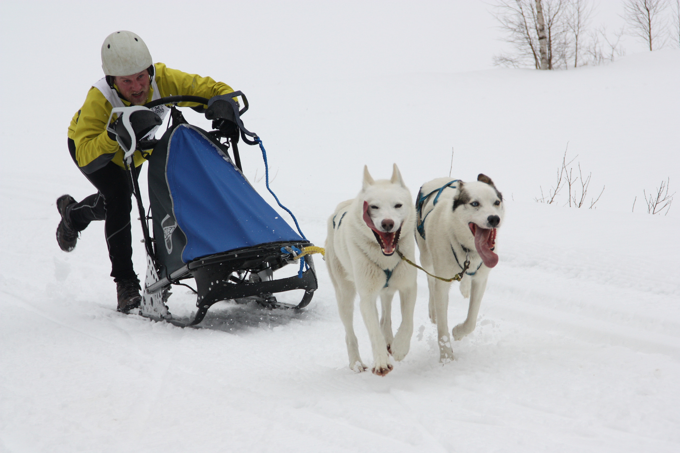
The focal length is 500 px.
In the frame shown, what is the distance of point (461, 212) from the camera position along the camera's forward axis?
277 cm

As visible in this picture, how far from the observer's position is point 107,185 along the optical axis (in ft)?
12.7

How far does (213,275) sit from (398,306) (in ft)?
5.03

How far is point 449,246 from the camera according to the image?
291 cm

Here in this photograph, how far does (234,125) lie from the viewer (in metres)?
3.89

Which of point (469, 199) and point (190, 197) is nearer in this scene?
point (469, 199)

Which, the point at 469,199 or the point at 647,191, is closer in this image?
the point at 469,199

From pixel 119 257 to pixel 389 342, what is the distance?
2.36m

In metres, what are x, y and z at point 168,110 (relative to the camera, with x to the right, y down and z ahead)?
(-1.44, -0.97, 4.17)

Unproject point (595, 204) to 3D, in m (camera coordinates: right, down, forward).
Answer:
(4.06, -0.35, 7.89)

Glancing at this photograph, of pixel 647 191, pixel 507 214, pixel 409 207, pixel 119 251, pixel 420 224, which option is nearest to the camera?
pixel 409 207

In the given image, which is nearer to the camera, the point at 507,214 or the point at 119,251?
the point at 119,251

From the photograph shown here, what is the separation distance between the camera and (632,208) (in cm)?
635

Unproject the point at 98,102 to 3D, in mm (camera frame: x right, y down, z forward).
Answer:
(-1739, -888, 3566)

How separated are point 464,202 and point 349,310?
3.04 feet

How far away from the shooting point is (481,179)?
2.96m

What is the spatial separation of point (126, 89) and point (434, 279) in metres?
2.61

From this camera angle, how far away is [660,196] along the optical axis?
7.71 metres

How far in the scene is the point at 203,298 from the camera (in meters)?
3.29

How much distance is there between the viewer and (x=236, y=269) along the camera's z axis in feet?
11.3

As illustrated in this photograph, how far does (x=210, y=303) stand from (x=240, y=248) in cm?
41

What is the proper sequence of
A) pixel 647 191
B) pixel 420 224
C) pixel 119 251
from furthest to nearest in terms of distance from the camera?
pixel 647 191 > pixel 119 251 > pixel 420 224

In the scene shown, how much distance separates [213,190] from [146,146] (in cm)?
59
